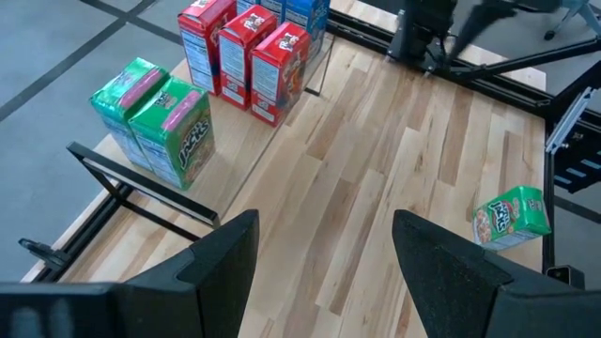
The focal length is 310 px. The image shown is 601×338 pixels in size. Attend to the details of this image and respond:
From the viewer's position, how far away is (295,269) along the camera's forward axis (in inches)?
19.64

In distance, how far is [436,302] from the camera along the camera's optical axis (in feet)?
0.258

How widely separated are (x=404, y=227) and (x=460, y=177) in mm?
612

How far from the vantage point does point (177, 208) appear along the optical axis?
1.203 feet

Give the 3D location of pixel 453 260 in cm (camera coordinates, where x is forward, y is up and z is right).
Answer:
(7.1, -2.1, 3.5)

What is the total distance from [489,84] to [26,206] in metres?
1.796

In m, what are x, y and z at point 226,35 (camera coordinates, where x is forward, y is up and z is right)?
(0.357, 0.161, -0.089)

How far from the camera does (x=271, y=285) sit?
48.2cm

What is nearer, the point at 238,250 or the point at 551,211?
the point at 238,250

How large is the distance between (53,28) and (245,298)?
8.027ft

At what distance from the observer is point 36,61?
1.677 meters

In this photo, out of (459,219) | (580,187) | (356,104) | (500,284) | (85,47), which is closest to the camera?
(500,284)

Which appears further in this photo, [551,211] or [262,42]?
[551,211]

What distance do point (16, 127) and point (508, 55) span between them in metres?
3.107

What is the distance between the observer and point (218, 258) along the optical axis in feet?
0.224

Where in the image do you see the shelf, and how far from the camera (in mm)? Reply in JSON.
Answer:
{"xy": [252, 128], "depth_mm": 445}

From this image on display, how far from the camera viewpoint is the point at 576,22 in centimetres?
258.8

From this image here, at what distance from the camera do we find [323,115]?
0.664m
